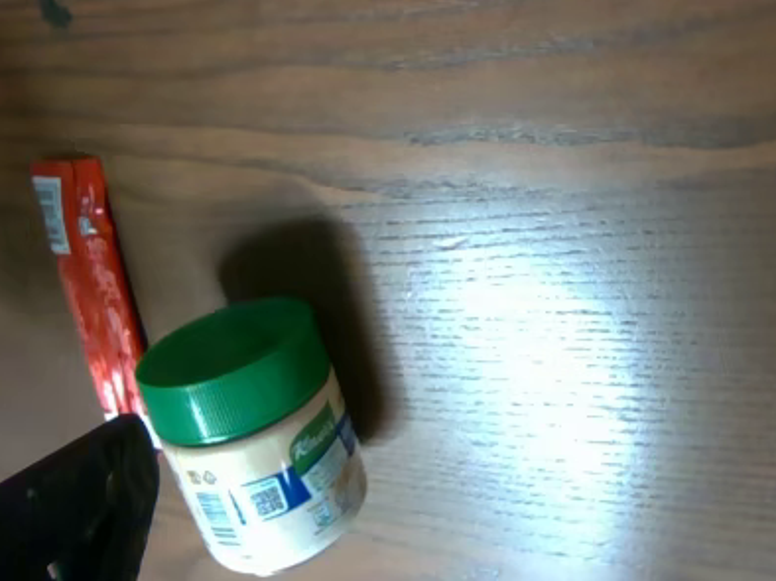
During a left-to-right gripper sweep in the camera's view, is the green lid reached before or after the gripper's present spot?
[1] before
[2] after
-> [1] before
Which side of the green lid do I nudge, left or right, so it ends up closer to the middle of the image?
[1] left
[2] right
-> [1] left
